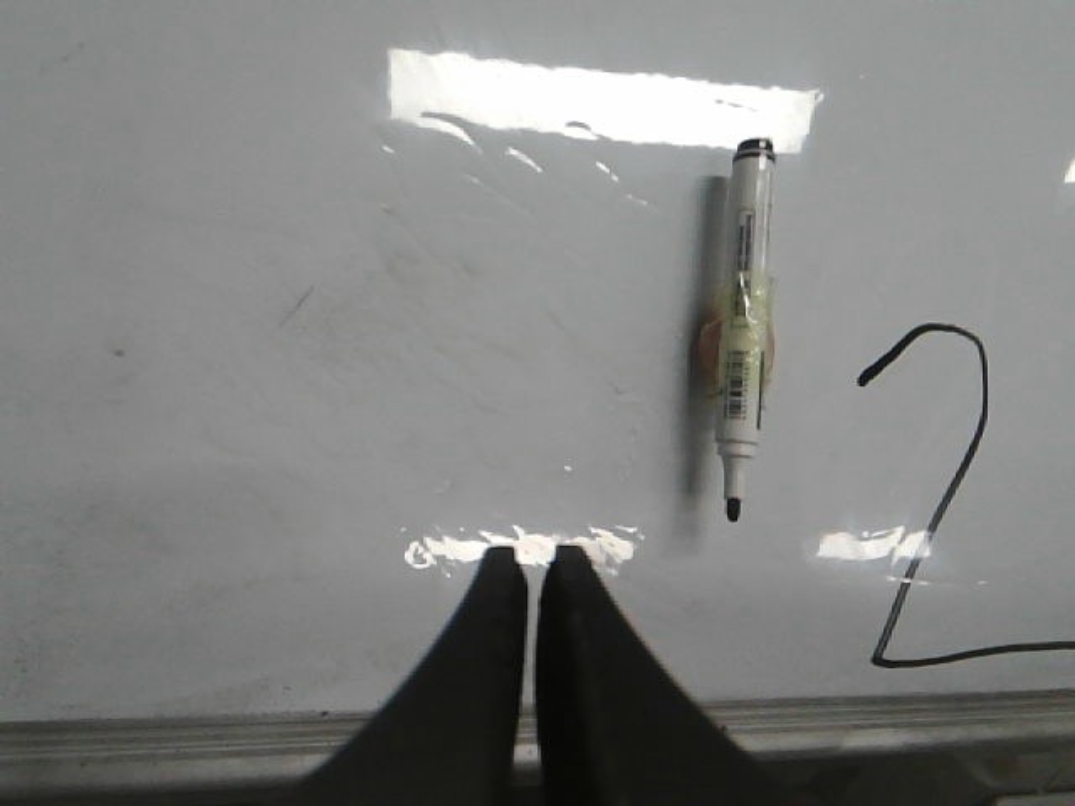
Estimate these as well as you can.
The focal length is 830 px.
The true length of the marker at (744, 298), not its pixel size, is 5.3 in.
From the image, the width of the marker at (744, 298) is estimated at 0.7 in.
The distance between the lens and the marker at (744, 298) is 11.4 in.
